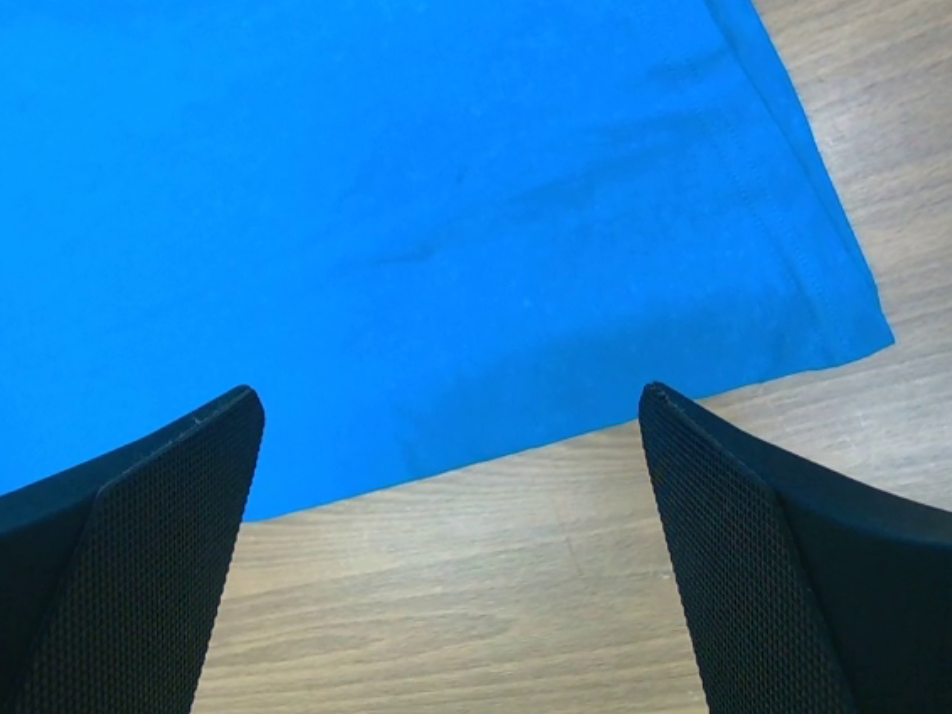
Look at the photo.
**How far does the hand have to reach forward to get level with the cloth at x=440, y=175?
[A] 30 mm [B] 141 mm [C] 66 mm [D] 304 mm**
B

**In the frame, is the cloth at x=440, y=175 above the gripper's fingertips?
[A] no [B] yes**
B

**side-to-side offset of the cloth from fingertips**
left by 6 mm

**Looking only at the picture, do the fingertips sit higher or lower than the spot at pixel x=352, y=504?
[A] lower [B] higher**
B

